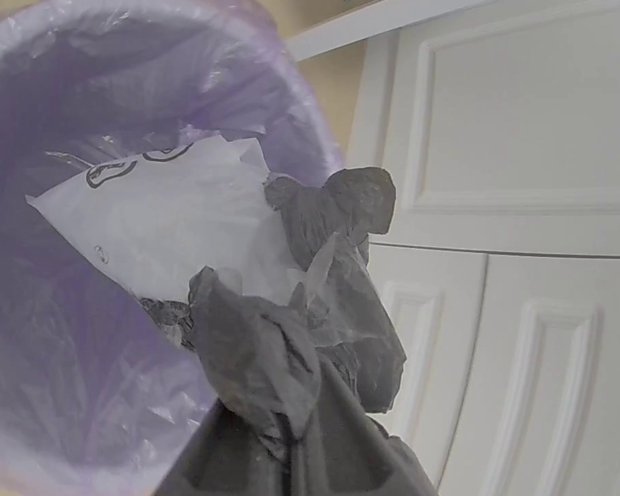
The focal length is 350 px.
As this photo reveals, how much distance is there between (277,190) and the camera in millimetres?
130

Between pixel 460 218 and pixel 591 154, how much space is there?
0.589 ft

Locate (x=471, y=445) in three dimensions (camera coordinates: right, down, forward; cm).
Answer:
(18.1, 22.7, 37.2)

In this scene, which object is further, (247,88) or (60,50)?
(247,88)

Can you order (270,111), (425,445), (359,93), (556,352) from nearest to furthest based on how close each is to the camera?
(270,111) → (556,352) → (425,445) → (359,93)

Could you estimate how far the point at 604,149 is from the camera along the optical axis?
335mm

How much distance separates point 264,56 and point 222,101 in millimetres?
34

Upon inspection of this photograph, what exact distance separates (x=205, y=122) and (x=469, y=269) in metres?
0.363

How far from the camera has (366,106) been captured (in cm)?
60.2

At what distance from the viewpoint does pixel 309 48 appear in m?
0.306

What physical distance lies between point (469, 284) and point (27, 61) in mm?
457

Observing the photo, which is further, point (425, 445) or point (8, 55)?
point (425, 445)

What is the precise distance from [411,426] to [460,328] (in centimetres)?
13.5

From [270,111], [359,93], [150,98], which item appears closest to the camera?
[150,98]

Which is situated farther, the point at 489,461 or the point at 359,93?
the point at 359,93

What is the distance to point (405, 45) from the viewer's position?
0.559 m

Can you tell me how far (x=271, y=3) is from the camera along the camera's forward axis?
1.491 ft

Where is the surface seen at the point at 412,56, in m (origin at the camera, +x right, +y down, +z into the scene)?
(0.184, -0.320, 0.542)

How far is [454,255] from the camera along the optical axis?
1.448 feet

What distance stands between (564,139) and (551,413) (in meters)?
0.307

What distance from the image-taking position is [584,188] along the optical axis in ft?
1.140

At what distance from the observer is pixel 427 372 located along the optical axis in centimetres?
43.1

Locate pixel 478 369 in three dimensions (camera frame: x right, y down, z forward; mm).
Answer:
(192, 144, 390)
